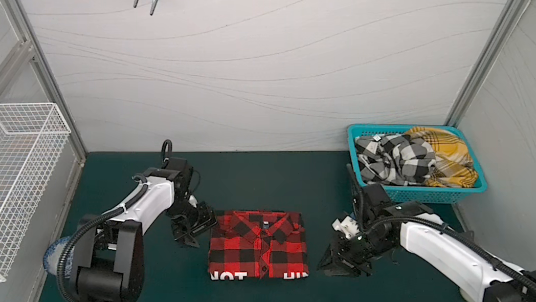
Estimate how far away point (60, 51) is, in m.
1.00
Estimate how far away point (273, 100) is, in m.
1.13
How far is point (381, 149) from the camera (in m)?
1.16
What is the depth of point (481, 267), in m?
0.50
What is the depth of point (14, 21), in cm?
90.7
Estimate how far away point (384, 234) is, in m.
0.66
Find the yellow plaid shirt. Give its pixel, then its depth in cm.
(453, 166), 107.0 cm
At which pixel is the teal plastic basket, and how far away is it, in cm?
(416, 163), 105.3 cm
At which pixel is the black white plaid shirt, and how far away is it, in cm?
(416, 157), 106.5 cm
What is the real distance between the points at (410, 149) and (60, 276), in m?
0.96
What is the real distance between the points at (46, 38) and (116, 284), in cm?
76.0
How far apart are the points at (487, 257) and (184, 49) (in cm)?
82.9
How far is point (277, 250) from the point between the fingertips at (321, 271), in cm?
14.3
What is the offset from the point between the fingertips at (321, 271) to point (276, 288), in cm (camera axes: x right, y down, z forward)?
-9.7, 6.4, 8.9
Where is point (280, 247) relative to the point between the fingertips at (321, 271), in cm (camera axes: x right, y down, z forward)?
-8.3, -3.2, 12.3
